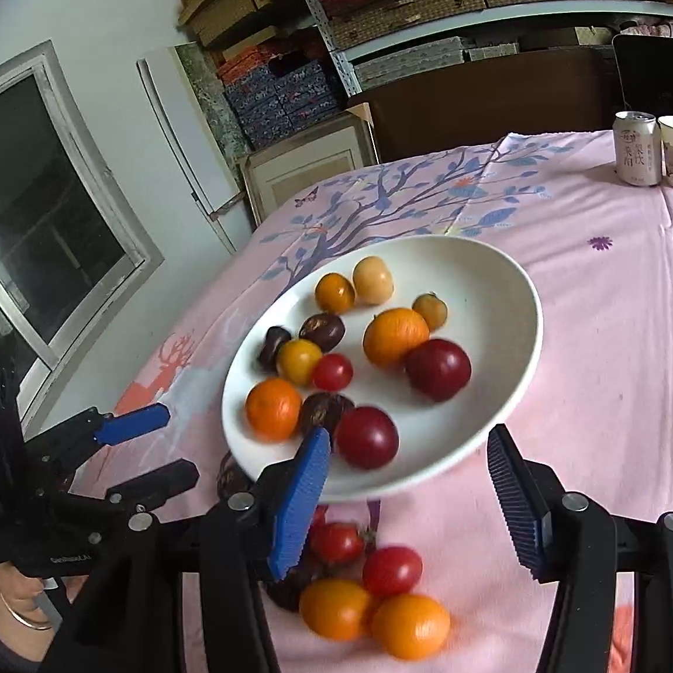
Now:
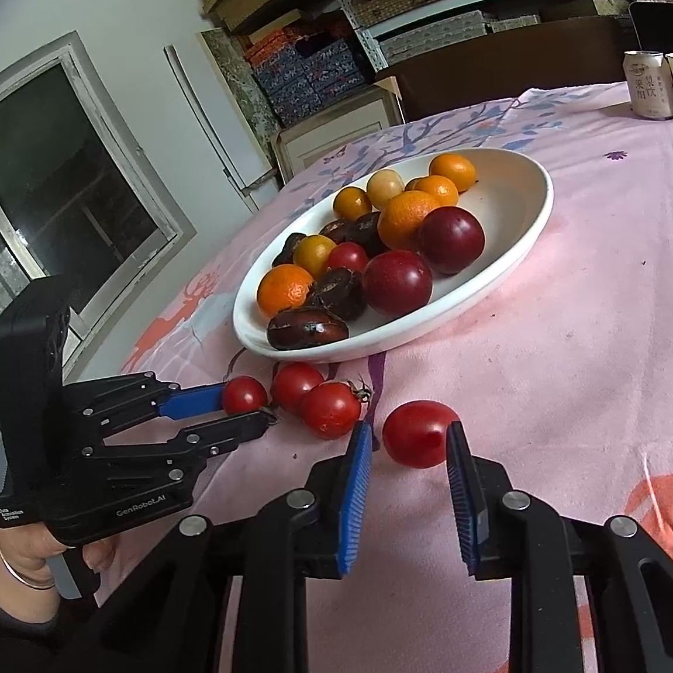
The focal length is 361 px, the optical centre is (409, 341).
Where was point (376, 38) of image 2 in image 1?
[351, 61]
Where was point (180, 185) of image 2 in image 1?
[148, 209]
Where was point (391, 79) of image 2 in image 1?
[364, 105]
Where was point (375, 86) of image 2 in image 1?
[347, 113]
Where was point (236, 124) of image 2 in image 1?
[206, 146]
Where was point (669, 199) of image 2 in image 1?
[651, 310]
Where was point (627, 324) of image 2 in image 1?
[599, 469]
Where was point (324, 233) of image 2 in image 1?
[307, 331]
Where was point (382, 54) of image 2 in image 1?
[356, 78]
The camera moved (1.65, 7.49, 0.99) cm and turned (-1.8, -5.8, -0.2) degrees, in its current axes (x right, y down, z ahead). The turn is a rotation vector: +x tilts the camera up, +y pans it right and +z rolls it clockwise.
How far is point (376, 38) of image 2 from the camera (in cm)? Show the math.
Same point in image 1: (351, 61)
Lens distortion: too large to triangulate
Depth ≈ 98.1 cm
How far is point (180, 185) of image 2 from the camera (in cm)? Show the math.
Same point in image 1: (148, 209)
Lens distortion: too large to triangulate
Depth ≈ 111.9 cm
